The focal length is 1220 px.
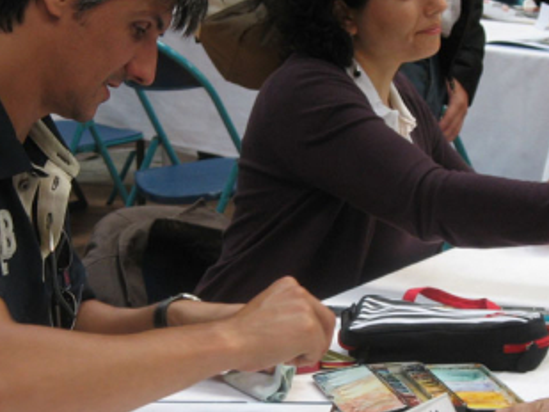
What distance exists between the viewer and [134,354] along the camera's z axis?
1.23 m

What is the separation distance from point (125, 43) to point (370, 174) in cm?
63

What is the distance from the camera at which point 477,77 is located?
3139 millimetres

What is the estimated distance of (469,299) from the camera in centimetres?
180

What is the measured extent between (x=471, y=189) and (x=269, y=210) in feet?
1.34

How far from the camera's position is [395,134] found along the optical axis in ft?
6.54

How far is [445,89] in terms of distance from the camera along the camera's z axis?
3.10 m

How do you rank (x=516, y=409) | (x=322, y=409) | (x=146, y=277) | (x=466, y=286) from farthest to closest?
(x=146, y=277), (x=466, y=286), (x=322, y=409), (x=516, y=409)

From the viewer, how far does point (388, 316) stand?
1.56m

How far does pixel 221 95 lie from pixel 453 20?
1304 millimetres

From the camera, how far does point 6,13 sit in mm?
1418

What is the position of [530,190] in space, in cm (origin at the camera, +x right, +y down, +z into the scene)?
(39, -2, 184)

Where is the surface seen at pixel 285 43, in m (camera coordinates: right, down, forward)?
(0.02, -0.29, 2.22)

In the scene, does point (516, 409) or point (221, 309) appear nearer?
point (516, 409)

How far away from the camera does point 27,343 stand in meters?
1.16

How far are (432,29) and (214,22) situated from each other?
1.66 feet

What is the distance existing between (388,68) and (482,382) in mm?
935

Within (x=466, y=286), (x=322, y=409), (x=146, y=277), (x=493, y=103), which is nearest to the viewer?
(x=322, y=409)

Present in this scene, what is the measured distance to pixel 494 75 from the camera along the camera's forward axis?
3586 millimetres

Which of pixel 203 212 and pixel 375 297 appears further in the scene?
pixel 203 212

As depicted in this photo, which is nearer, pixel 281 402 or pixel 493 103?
pixel 281 402

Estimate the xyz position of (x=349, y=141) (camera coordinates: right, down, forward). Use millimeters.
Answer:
(121, -105, 1984)

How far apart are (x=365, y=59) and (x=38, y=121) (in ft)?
2.75
